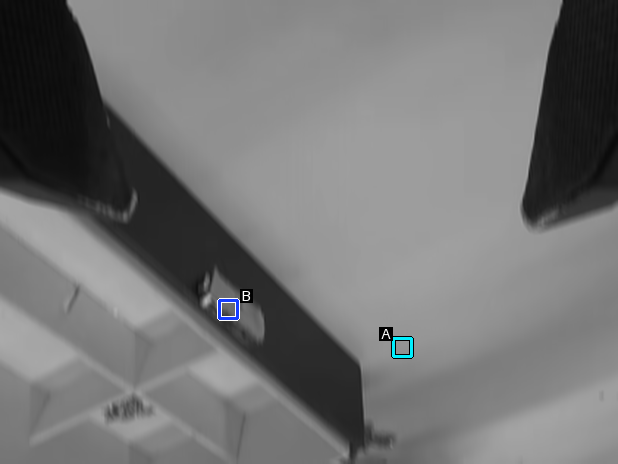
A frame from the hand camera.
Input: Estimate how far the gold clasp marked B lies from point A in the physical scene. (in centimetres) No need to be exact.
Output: It's about 13 centimeters.
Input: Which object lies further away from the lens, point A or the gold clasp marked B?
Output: Point A.
